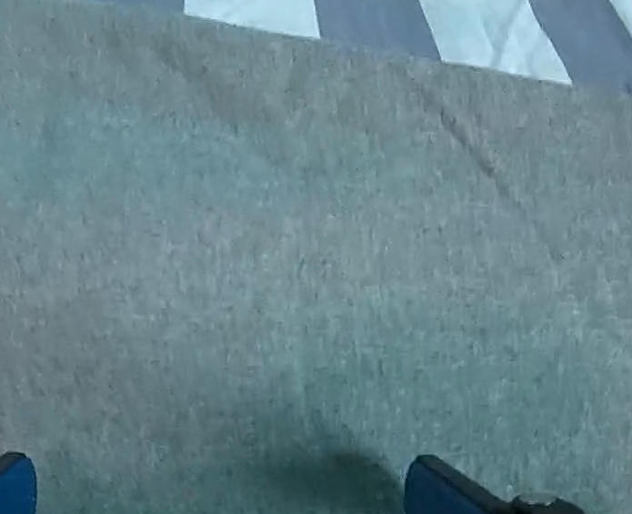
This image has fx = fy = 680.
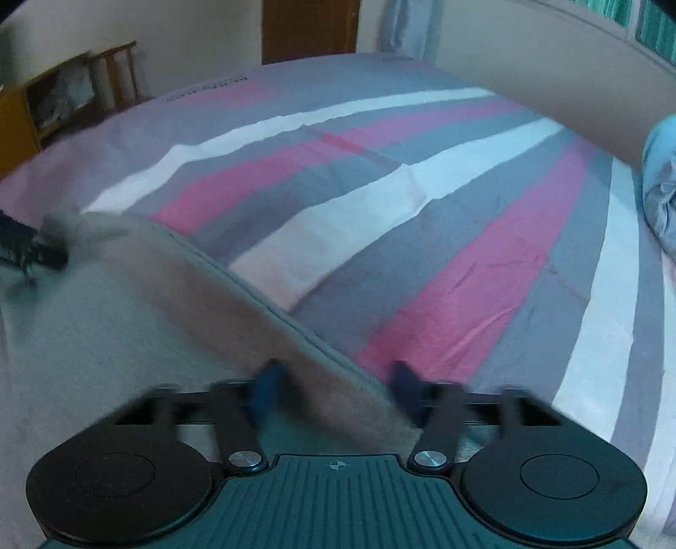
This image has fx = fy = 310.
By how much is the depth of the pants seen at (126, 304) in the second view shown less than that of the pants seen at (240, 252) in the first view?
5.3 cm.
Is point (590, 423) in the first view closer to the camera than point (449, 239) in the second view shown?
Yes.
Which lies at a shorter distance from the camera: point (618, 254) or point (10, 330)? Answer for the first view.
Point (10, 330).
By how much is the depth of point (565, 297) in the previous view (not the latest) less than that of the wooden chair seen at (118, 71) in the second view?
92.9 cm.
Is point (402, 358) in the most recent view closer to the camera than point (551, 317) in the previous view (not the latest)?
Yes.
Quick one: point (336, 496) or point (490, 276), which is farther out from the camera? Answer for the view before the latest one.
Point (490, 276).
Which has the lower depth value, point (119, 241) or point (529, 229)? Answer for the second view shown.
Point (119, 241).
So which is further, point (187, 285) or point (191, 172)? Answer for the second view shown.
Point (191, 172).
